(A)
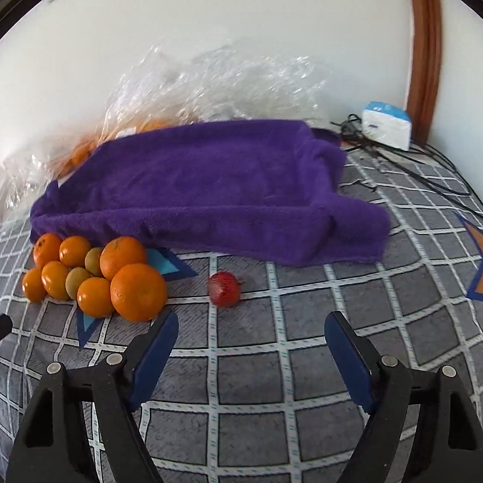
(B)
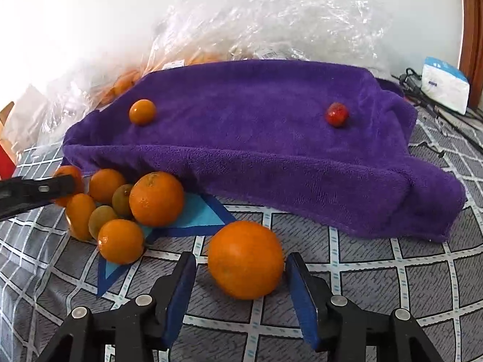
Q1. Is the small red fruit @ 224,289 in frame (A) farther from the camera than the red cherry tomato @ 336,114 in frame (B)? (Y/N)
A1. N

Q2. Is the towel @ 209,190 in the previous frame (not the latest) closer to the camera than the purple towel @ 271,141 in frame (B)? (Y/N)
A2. N

